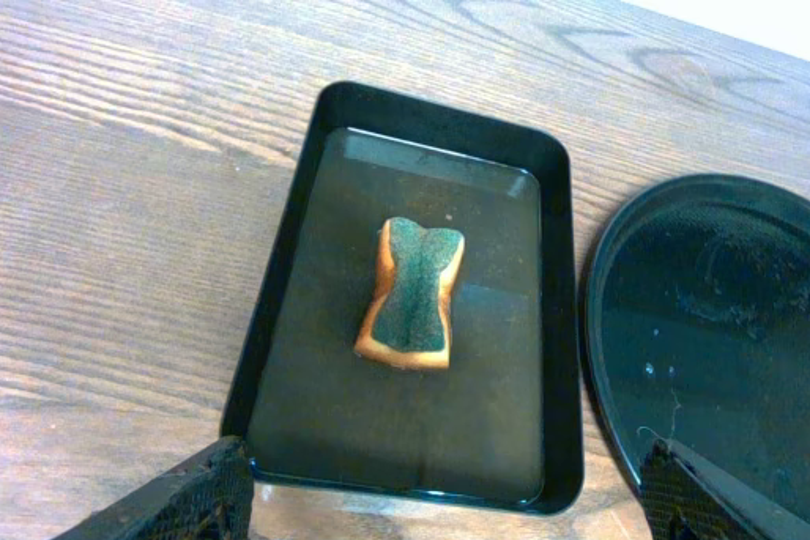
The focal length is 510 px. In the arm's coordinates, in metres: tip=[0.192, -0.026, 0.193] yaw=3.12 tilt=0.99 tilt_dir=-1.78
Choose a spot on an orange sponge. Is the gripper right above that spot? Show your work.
Orange sponge: at (412, 296)
Going straight down, the gripper lands at: (341, 530)
Error right in the image: about 0.024 m
Error up in the image: about 0.124 m
Image right, in the arm's axes = (cos(yaw), sin(yaw)) = (cos(3.12), sin(3.12)) = (-1.000, 0.022)
Image up, in the arm's axes = (-sin(yaw), cos(yaw)) = (-0.022, -1.000)
Move = error right * image right + error up * image up = 0.024 * (-1.000, 0.022) + 0.124 * (-0.022, -1.000) = (-0.027, -0.123) m
Goal = tip + move = (0.192, -0.026) + (-0.027, -0.123) = (0.165, -0.149) m
Length of the move = sqrt((-0.027)^2 + (-0.123)^2) = 0.126 m
Lined up (within 0.02 m)? 0.126 >= 0.02, so no
